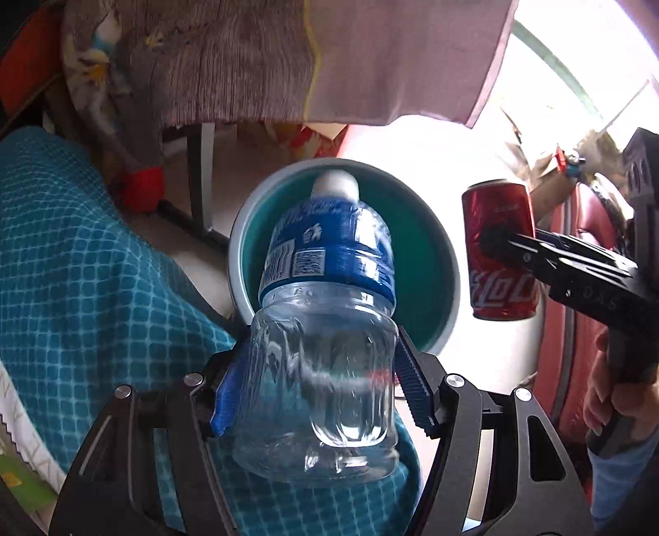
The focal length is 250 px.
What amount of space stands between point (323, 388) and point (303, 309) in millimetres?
31

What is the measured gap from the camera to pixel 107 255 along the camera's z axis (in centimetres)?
13.2

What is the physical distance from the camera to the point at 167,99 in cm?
21.8

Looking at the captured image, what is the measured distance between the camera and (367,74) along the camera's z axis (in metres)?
0.334

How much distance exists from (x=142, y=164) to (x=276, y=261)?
20.35 inches

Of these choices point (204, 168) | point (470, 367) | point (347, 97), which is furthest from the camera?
point (470, 367)

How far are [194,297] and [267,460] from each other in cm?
17.3

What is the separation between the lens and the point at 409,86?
36.5 centimetres

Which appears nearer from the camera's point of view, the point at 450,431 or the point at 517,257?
the point at 450,431

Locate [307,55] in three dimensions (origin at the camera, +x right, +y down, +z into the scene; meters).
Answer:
(-0.021, -0.317, 0.276)

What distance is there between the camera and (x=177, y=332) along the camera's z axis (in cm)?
13.4

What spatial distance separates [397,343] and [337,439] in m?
0.049

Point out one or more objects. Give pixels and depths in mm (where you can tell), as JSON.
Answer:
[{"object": "clear plastic bottle", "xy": [325, 312]}, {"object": "can", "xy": [489, 291], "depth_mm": 138}, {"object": "teal checked blanket", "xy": [82, 289]}, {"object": "teal bin", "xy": [435, 264], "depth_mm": 273}]

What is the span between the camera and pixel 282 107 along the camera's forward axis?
29.7cm

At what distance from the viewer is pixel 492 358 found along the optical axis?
2.337ft

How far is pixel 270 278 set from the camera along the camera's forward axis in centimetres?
11.0

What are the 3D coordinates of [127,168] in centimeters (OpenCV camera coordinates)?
(-44.4, -22.9, 41.5)

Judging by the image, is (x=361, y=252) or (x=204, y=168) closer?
(x=361, y=252)
